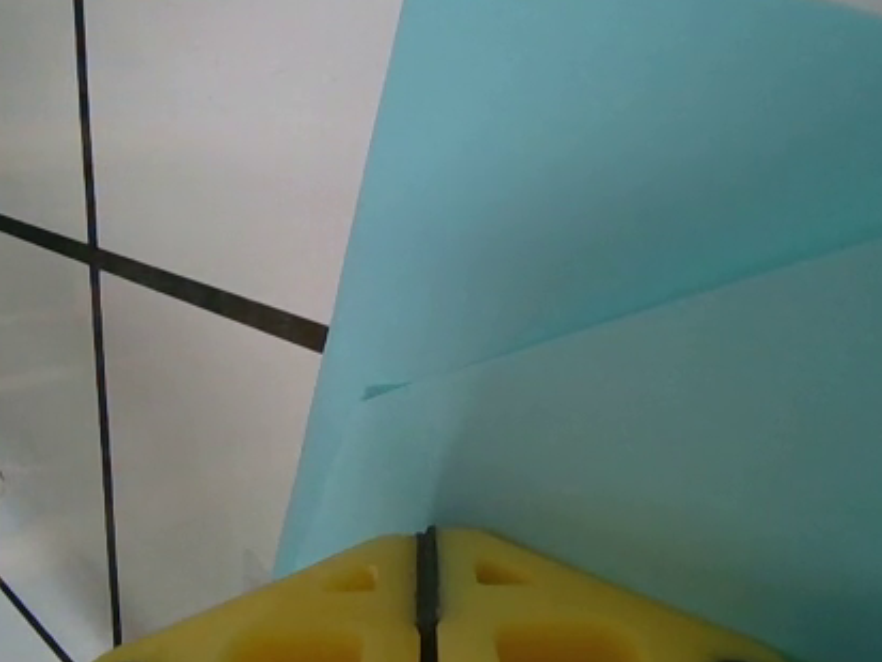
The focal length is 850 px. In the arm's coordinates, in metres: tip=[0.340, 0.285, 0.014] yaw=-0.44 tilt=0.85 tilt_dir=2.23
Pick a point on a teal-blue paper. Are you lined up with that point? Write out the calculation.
Teal-blue paper: at (622, 131)
Where the gripper would land if it went straight down: (455, 566)
Error right in the image ≈ 0.023 m
Error up in the image ≈ 0.047 m
Image right, in the arm's axes = (cos(yaw), sin(yaw)) = (cos(-0.44), sin(-0.44)) = (0.905, -0.426)
Image up, in the arm's axes = (-sin(yaw), cos(yaw)) = (0.426, 0.905)
Move = error right × image right + error up × image up = 0.023 × (0.905, -0.426) + 0.047 × (0.426, 0.905) = (0.041, 0.033) m
Goal = tip + move = (0.340, 0.285) + (0.041, 0.033) = (0.381, 0.318) m
Distance to move = √(0.041² + 0.033²) = 0.053 m
Lined up (within 0.02 m)? 0.053 ≥ 0.02, so no
